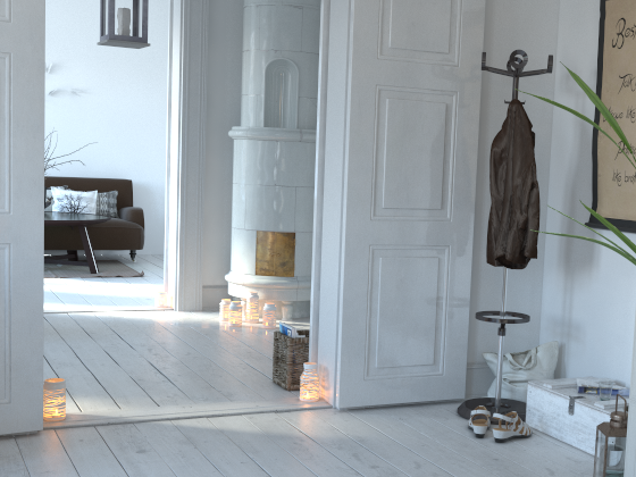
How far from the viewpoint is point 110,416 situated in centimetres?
440

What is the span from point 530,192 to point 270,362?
1.99 metres

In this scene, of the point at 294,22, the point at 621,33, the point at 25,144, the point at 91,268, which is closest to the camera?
the point at 25,144

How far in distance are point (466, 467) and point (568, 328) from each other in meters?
1.31

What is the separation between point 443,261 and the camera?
4.73 meters

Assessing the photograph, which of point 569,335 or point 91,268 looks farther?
point 91,268

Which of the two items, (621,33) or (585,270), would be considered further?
(585,270)

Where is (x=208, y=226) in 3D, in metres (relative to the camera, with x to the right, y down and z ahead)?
(-0.80, -0.08, 7.52)

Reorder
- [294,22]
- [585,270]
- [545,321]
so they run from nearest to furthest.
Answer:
[585,270] → [545,321] → [294,22]

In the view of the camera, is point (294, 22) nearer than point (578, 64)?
No

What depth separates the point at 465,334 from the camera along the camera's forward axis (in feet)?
15.8

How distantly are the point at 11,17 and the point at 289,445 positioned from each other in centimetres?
195

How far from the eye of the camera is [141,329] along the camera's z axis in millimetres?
6609

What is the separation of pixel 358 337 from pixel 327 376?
280 millimetres

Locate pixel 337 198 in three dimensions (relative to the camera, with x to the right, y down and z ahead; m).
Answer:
(0.09, -0.18, 4.63)

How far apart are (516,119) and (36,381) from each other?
7.49 ft

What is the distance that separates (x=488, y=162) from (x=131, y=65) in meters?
7.07

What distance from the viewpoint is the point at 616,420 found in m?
3.55

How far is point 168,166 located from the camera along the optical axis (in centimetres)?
763

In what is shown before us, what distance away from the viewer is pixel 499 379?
4.59 meters

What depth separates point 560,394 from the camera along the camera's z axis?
4.19 meters

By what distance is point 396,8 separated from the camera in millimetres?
4520

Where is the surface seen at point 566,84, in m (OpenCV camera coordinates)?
(1.22, -0.76, 4.88)
